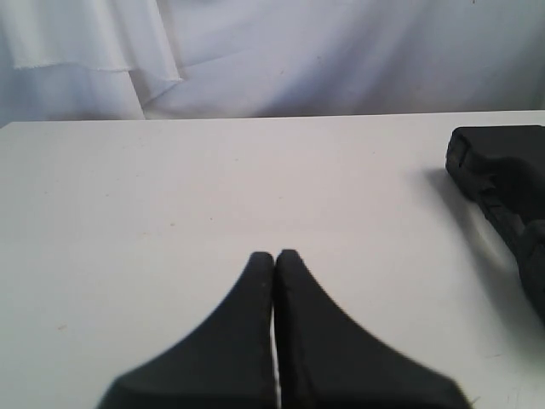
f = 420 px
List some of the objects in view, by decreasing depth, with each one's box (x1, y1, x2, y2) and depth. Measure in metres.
- white curtain: [146, 0, 545, 118]; 0.802 m
- white curtain: [0, 0, 181, 119]; 0.774 m
- black plastic object: [446, 125, 545, 323]; 0.428 m

